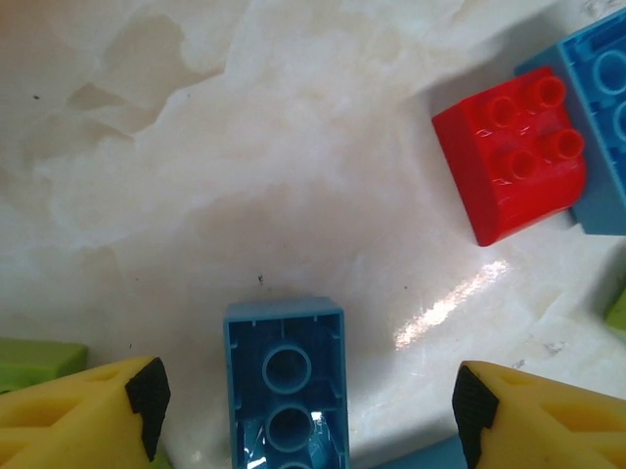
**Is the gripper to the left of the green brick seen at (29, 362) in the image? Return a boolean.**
False

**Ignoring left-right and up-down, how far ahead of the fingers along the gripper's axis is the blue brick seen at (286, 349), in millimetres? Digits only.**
10

